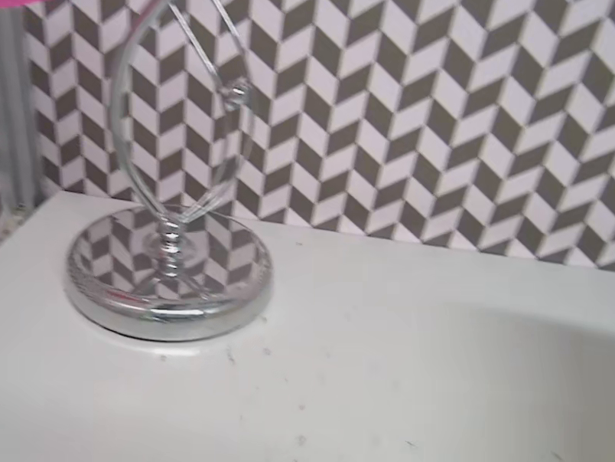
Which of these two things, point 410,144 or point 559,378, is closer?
point 559,378

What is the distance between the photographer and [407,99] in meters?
0.47

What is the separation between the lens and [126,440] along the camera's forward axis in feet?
0.81

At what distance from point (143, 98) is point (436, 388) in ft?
1.07

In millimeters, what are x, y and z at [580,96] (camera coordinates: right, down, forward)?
(195, -91, 480)

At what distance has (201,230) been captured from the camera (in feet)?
1.41

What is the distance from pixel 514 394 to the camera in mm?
353

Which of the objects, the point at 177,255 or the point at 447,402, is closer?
the point at 447,402

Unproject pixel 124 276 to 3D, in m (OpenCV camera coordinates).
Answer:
(-0.131, 0.030, 0.350)

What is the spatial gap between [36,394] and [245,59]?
31.0cm

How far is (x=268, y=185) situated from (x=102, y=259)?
181 millimetres

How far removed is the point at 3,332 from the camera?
300 millimetres

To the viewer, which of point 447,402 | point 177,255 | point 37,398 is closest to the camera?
point 37,398

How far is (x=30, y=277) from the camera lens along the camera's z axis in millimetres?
356

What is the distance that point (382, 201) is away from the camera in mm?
508

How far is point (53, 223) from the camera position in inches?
16.88

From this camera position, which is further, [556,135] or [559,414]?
[556,135]

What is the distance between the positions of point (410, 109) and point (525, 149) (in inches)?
3.85

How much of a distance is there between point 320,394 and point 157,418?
0.10 m

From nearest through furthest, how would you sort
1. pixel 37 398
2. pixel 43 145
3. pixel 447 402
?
pixel 37 398, pixel 447 402, pixel 43 145

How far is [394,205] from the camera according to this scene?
0.51 metres

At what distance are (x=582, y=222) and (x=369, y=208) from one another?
17.4 cm

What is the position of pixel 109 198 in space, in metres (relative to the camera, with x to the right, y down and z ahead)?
(-0.199, -0.032, 0.496)
